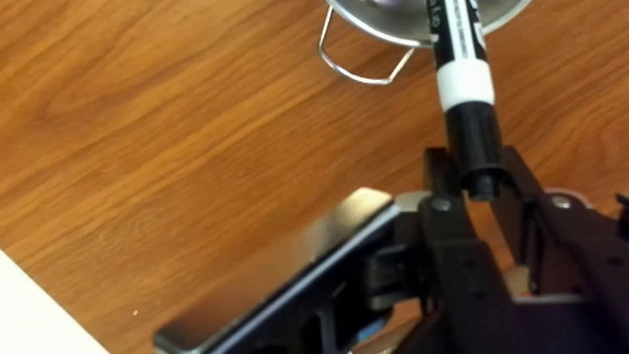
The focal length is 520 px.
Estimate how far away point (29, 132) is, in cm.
27.3
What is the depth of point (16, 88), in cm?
26.4
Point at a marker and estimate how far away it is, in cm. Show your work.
Pixel: (452, 5)
Opposite edges: (433, 45), (482, 36)
Size in pixels = sqrt((482 - 433)**2 + (45 - 36)**2) = 50 px
Physical size ~ 1.7 cm
Distance from the camera = focal length * physical size / size in pixels = 520 * 1.7 / 50 = 17.7 cm
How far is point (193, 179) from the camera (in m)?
0.286
